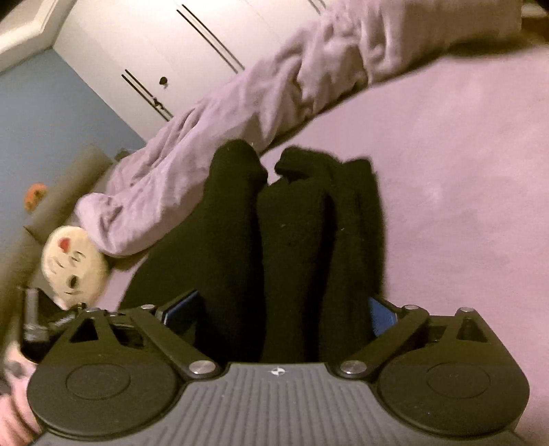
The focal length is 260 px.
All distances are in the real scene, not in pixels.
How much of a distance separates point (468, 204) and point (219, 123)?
40.4cm

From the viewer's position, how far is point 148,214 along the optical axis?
50.7cm

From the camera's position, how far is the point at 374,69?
314 mm

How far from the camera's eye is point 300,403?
0.045 metres

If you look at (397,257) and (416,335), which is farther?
(397,257)

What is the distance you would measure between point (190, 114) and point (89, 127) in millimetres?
1768

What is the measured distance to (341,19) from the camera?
1.023ft

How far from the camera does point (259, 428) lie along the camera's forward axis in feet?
0.124

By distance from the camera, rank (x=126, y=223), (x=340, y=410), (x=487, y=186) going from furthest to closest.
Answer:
1. (x=126, y=223)
2. (x=487, y=186)
3. (x=340, y=410)

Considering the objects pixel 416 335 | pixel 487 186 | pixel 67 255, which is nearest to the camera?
pixel 416 335

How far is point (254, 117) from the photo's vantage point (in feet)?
1.309

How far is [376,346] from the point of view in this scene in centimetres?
6.4

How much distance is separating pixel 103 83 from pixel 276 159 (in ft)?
8.229

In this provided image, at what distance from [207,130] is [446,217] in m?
0.413

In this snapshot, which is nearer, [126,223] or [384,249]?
[384,249]

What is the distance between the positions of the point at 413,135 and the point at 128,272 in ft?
2.254

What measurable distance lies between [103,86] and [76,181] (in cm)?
119.8

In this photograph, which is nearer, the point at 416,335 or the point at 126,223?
the point at 416,335

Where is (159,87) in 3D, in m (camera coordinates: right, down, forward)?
(-1.024, -1.259, 1.795)

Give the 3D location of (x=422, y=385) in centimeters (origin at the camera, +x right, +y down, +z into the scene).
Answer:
(3.4, 3.5, 4.4)

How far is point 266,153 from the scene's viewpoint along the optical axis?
1.416ft

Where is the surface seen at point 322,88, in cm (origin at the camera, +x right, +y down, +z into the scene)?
(7.1, -22.9, 35.7)

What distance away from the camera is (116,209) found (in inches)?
24.31
